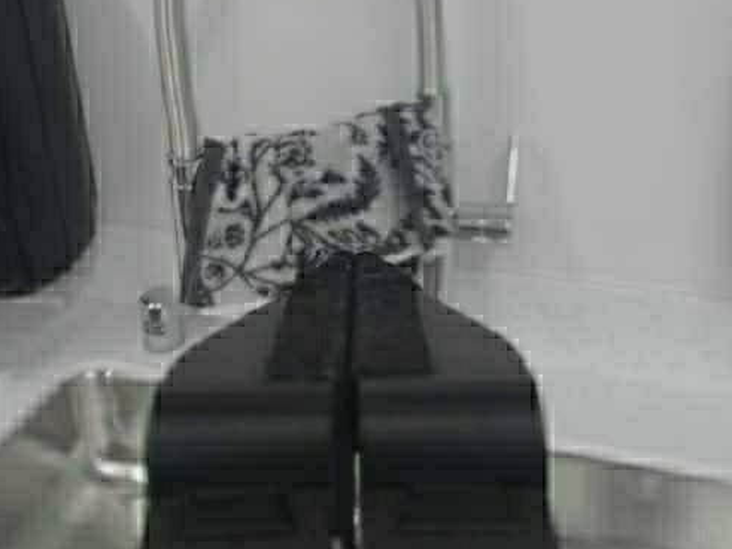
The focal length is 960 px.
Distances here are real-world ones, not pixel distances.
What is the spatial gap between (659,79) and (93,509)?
65.1cm

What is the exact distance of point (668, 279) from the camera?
2.623ft

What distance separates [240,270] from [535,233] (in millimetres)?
267

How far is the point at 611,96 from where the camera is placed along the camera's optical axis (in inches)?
29.17

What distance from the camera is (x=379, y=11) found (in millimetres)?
778

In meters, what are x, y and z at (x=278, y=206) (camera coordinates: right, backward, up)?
(-0.064, -0.698, 0.049)

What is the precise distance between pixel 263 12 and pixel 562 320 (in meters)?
0.37

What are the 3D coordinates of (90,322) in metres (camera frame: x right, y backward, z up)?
(-0.279, -0.983, -0.049)

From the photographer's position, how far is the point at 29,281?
86.0 cm

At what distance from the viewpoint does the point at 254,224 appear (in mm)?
693

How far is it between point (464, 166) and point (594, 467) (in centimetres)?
26.8

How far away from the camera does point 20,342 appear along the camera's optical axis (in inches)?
37.68

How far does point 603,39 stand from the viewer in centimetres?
72.1

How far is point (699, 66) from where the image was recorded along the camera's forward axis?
70.9 cm

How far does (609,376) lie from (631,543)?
14.3cm

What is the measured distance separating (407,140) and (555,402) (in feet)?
0.92

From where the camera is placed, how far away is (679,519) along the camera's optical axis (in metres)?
0.78

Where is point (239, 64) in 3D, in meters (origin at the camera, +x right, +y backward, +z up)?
(-0.112, -0.848, 0.186)
